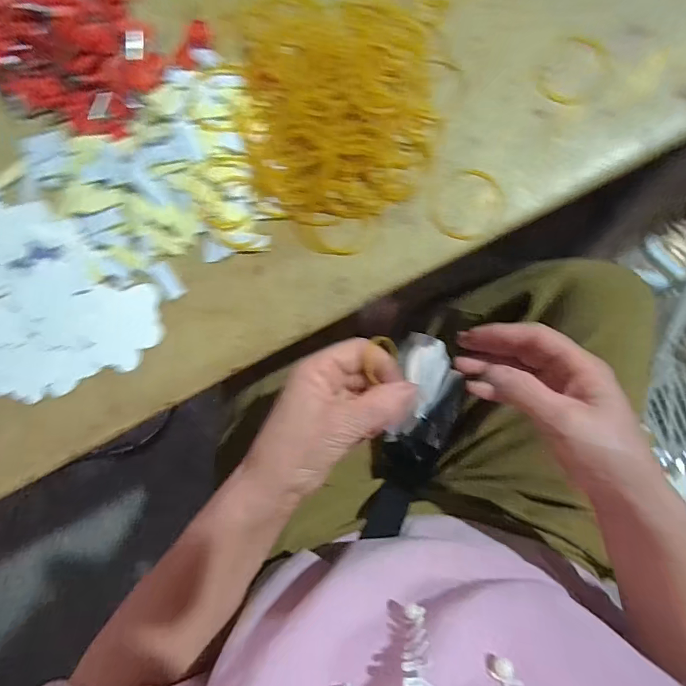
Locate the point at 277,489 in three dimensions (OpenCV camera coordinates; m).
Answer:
(-0.042, 0.093, 0.264)

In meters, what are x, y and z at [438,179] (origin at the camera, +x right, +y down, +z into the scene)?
(0.066, -0.113, 0.288)

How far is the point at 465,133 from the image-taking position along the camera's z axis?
288 millimetres

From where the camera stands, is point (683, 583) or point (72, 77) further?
point (72, 77)

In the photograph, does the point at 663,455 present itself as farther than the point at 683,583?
Yes

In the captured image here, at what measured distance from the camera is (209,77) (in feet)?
0.972

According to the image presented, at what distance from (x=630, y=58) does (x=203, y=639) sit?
49.1 centimetres

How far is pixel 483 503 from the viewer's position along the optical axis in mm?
447

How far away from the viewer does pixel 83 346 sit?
29.7cm

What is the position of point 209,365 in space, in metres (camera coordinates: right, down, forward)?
(-0.094, 0.016, 0.293)

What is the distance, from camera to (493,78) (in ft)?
0.944

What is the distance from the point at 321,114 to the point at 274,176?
51 millimetres

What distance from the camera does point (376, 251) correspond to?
0.946ft

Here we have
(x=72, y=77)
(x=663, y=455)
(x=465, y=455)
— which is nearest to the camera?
(x=72, y=77)

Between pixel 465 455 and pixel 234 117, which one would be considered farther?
pixel 465 455

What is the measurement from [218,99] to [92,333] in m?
0.188

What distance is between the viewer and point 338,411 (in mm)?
267

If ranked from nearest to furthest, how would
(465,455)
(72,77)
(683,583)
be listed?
(683,583) → (72,77) → (465,455)

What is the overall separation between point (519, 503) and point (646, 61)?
387 millimetres

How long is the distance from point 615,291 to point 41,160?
0.509 meters

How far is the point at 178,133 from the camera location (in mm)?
290

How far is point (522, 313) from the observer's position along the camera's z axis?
1.567 ft

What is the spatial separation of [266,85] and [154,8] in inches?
3.90
